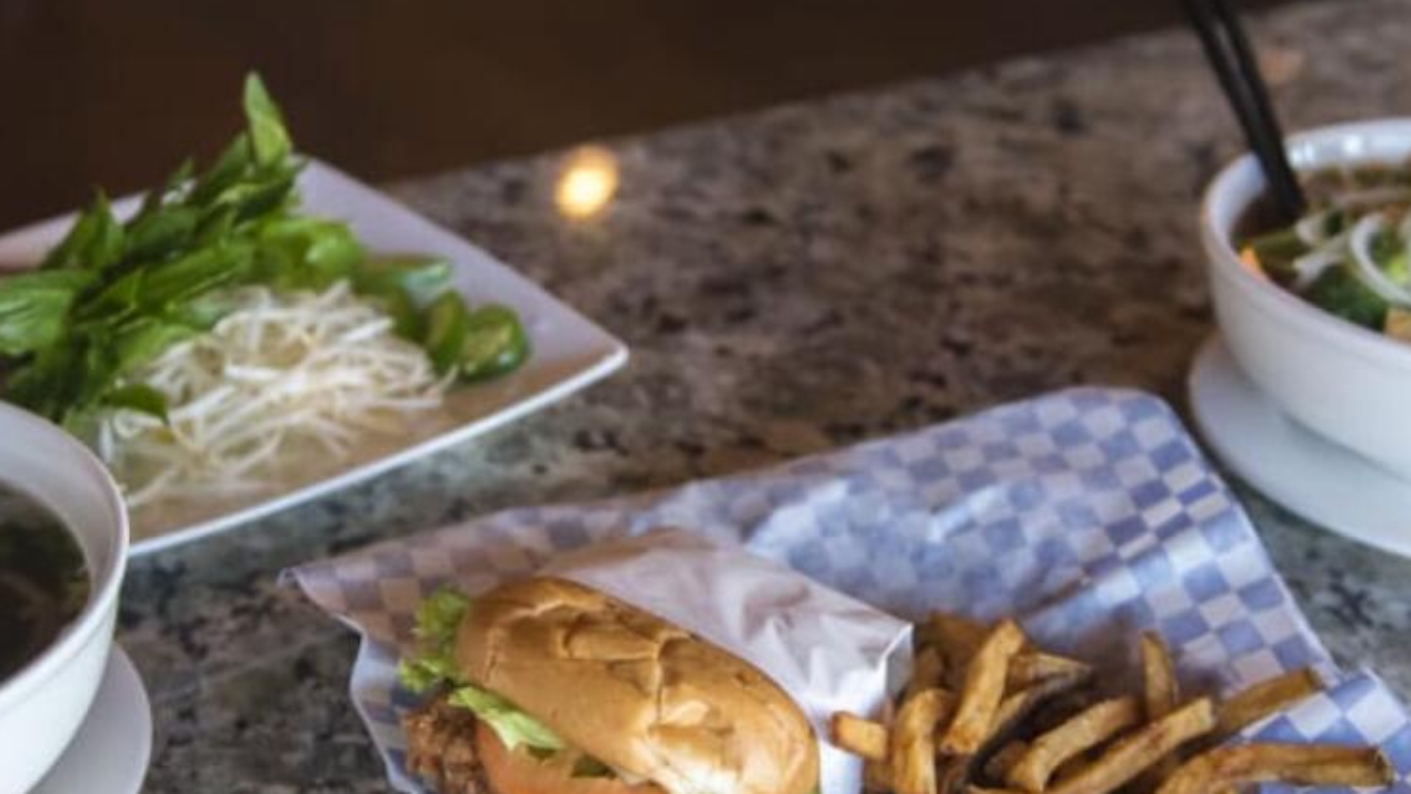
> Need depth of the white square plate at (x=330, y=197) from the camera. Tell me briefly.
1.342m, roughly.
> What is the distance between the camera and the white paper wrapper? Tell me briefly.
The depth is 0.991m.
